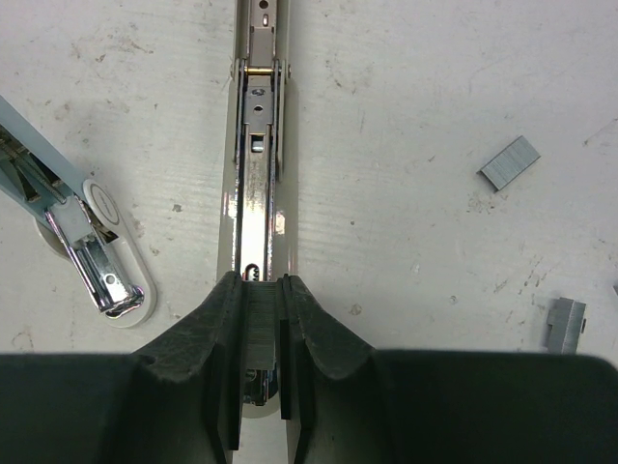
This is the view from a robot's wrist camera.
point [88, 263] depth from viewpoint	172 mm.
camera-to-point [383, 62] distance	204 mm.
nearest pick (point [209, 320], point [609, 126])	Point [209, 320].
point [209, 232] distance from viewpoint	192 mm.
